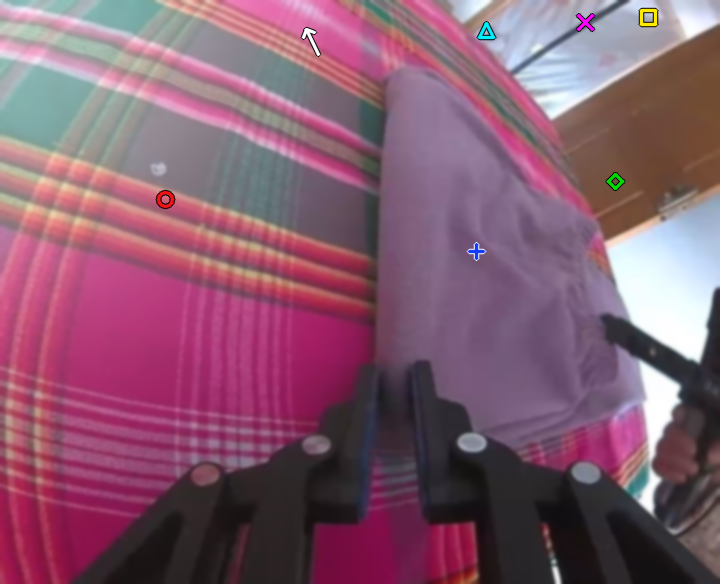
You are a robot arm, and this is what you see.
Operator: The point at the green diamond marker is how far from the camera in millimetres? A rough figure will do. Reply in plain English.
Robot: Approximately 1155 mm.
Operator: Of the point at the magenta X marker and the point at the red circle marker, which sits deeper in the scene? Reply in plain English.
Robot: I'd go with the point at the magenta X marker.
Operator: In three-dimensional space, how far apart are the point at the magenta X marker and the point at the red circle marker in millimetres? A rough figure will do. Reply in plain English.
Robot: That's roughly 2033 mm.
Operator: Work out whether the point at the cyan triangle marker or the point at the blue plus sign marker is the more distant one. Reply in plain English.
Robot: Looks like the point at the cyan triangle marker.
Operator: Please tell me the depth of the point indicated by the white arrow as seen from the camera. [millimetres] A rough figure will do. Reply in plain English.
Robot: Roughly 193 mm from the viewpoint.
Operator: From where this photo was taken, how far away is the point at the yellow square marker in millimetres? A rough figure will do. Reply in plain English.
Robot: Its depth is about 999 mm.
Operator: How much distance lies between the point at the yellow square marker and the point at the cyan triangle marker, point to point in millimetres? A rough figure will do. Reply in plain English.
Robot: Around 934 mm, point to point.
